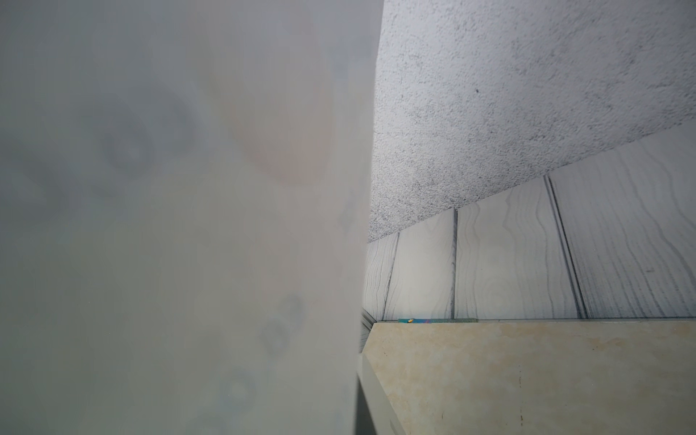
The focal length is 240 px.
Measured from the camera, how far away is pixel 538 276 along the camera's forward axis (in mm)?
384

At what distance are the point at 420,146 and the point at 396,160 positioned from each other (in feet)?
0.154

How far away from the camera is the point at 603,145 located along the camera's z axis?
0.264 m

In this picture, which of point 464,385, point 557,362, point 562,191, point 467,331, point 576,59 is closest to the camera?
point 576,59

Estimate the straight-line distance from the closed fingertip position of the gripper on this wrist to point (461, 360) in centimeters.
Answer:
45.1

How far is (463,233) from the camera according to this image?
411 mm

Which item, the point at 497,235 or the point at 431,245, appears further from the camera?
the point at 431,245

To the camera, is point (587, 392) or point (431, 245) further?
point (431, 245)

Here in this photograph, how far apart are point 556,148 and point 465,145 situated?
9.7 centimetres

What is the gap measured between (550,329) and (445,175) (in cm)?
29.1

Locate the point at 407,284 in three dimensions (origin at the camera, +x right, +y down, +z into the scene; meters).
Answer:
(0.147, 0.115, 0.561)

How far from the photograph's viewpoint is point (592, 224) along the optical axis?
30.9 centimetres

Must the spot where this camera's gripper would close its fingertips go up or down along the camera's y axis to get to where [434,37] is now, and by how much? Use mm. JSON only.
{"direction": "up", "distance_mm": 255}

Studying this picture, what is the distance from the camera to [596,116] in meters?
0.253

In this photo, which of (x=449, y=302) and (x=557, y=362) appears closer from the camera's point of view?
(x=557, y=362)

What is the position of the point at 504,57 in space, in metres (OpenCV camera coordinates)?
(0.171, -0.172, 0.258)

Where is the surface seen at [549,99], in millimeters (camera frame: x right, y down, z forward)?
(222, -133, 262)

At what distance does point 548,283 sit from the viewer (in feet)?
1.255

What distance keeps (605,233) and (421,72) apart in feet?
0.979

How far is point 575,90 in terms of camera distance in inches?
9.76

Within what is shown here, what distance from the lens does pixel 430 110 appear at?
32.7 centimetres

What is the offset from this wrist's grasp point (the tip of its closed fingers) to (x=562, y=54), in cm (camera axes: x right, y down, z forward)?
(21.2, -21.1, 14.1)

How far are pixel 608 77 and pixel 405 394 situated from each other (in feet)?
1.691

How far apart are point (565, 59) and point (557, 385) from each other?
384mm

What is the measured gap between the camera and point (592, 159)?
0.276m

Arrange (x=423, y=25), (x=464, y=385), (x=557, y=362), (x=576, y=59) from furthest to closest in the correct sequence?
(x=464, y=385) → (x=557, y=362) → (x=423, y=25) → (x=576, y=59)
